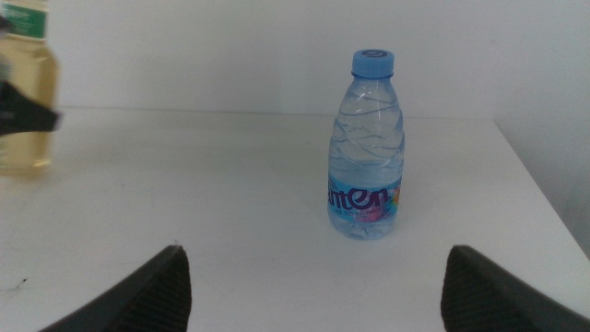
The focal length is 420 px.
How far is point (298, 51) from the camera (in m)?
0.58
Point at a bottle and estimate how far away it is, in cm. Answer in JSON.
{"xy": [365, 160], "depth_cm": 34.3}
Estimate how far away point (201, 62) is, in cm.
60.7
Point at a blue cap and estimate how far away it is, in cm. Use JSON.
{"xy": [371, 60], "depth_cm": 31.1}
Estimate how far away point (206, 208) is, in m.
0.43
